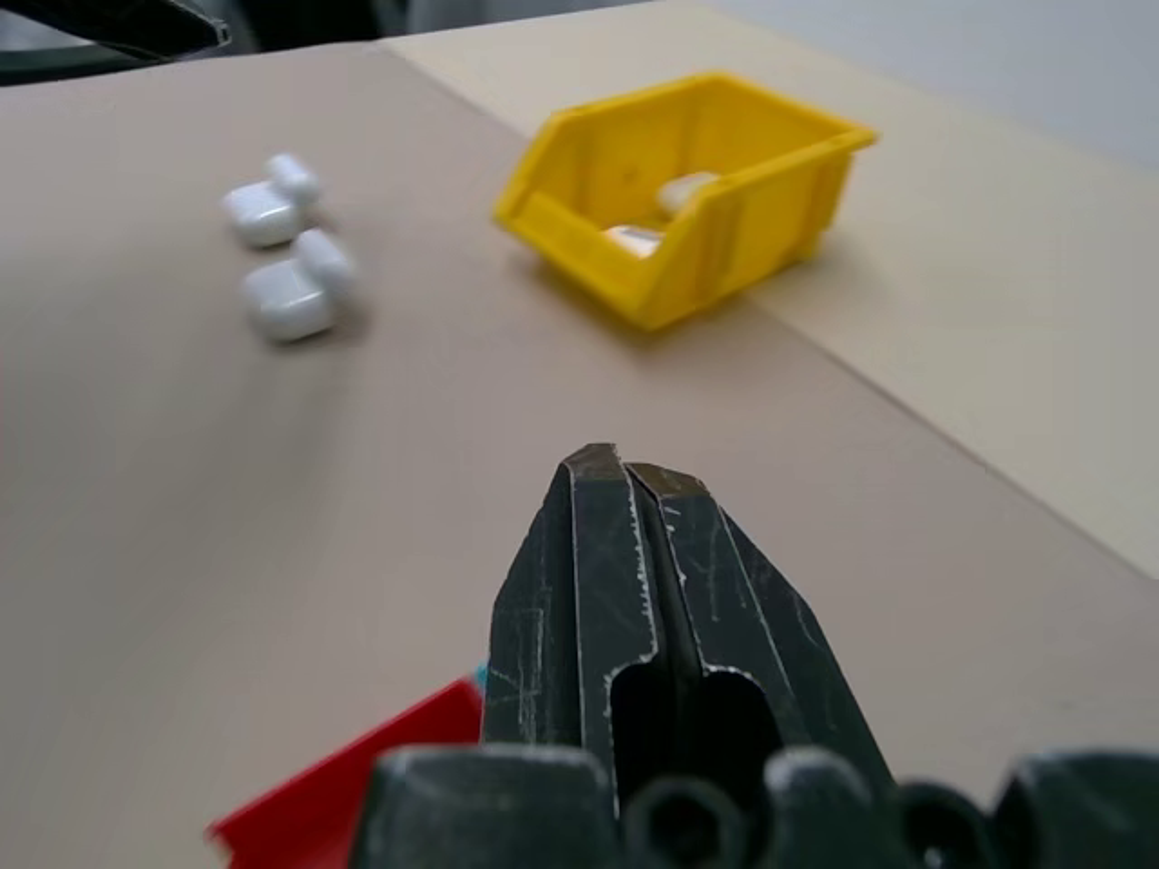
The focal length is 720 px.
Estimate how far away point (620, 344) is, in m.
0.35
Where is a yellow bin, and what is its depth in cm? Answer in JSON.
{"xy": [589, 176], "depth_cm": 39.7}
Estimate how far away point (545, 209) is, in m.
0.36
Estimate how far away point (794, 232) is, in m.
0.39
